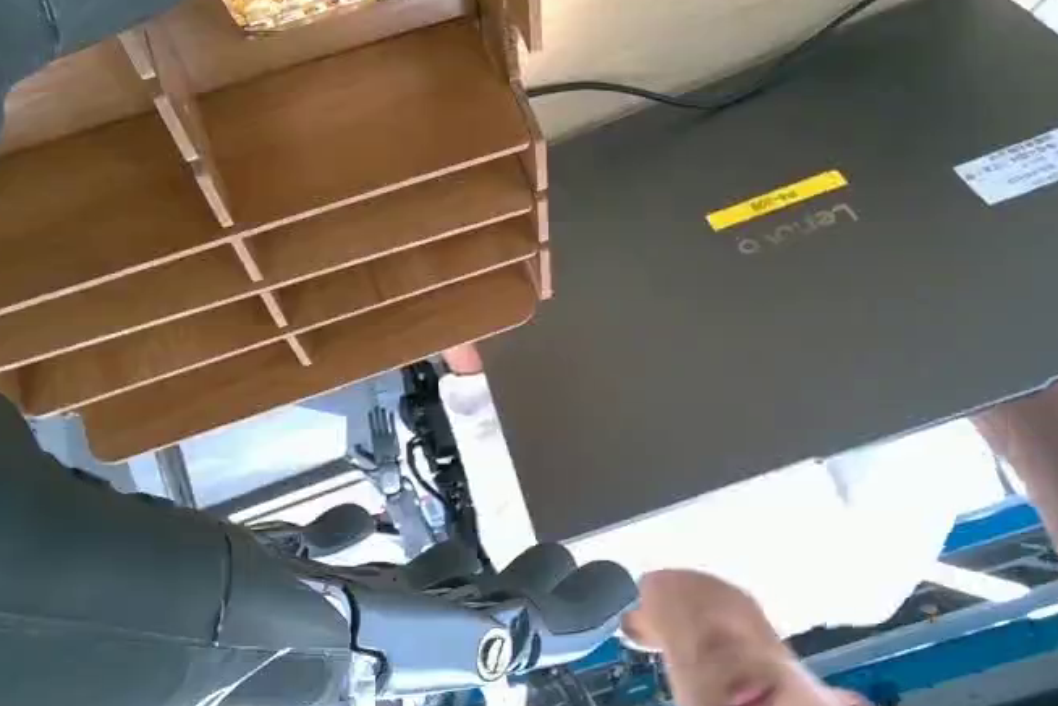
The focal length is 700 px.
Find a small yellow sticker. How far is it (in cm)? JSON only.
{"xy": [830, 182], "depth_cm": 39.2}
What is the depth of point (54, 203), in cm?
23.7
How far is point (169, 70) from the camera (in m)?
0.204
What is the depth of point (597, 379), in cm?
37.2
